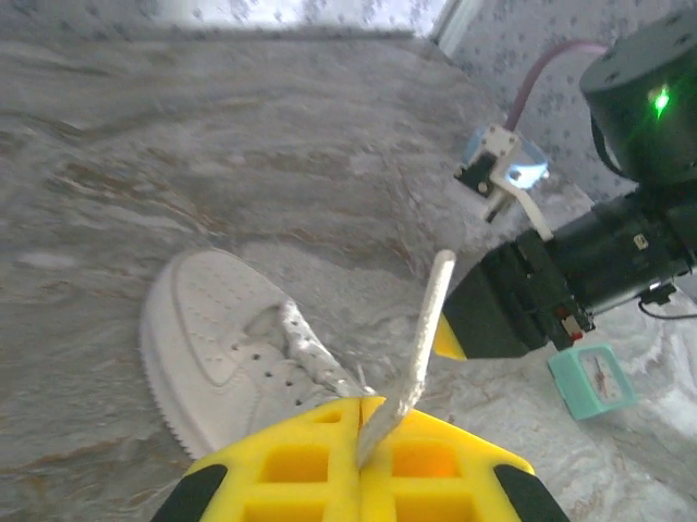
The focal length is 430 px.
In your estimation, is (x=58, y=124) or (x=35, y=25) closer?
(x=58, y=124)

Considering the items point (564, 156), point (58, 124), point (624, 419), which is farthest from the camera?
point (564, 156)

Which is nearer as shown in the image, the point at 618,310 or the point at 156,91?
the point at 156,91

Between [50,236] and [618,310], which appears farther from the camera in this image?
[618,310]

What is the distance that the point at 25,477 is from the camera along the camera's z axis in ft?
0.752

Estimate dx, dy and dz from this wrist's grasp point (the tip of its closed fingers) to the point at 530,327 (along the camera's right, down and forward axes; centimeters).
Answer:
(10.0, 0.3, 15.1)

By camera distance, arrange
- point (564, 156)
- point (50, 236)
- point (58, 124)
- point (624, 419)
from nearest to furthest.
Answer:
point (50, 236) < point (58, 124) < point (624, 419) < point (564, 156)

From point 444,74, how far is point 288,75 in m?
0.302

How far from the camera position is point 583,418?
38.6 cm

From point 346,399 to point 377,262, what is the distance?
32.8 centimetres

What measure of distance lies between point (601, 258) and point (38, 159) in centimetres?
41.3

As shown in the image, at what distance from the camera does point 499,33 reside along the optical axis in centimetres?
76.1

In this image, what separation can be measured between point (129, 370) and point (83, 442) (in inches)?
1.87

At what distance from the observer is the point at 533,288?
0.231 meters

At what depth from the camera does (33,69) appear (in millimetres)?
393

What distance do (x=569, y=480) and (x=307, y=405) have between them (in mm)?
264

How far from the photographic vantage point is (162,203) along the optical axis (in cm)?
36.1

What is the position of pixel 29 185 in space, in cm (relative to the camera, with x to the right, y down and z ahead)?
(-25.0, -5.9, 32.6)

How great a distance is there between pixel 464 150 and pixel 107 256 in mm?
462

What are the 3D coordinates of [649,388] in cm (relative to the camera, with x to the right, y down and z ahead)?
(31.9, 13.7, 45.5)

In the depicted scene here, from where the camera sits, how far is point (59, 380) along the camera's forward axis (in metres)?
0.261

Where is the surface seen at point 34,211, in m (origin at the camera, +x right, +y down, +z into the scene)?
(-0.238, -0.037, 0.315)

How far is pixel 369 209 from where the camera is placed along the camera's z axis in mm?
452

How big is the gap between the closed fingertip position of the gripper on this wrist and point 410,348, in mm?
284

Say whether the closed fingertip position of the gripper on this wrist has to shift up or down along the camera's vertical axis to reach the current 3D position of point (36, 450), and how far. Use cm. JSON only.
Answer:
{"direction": "down", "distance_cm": 7.1}

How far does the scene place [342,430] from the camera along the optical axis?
7.4cm

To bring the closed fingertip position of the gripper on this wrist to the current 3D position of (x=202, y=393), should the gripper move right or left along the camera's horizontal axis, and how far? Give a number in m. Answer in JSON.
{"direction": "left", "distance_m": 0.089}
